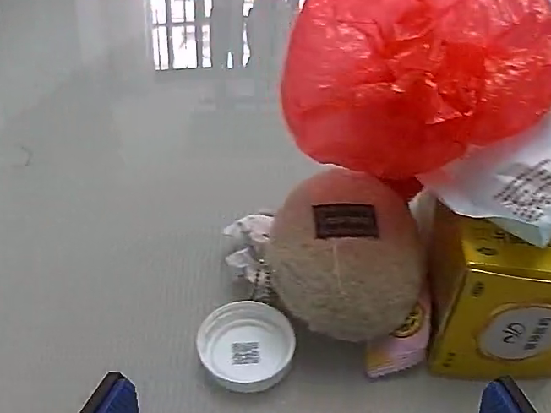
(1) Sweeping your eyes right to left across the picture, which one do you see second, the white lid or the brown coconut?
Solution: the white lid
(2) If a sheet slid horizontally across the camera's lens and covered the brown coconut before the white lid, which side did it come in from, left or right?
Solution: right
